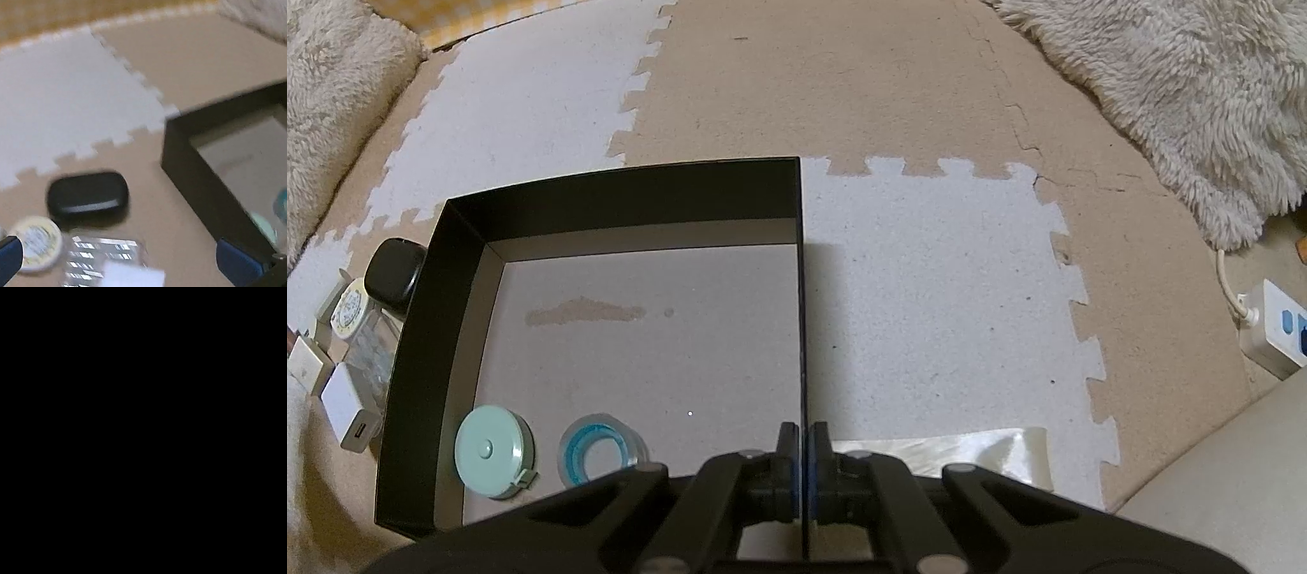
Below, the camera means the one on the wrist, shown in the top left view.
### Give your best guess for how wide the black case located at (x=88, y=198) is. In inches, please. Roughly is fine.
2 inches.

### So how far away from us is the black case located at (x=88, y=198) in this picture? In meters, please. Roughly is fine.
0.27 meters.

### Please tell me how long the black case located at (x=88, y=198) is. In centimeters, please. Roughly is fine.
8 centimeters.

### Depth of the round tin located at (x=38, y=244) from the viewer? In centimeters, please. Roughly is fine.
25 centimeters.

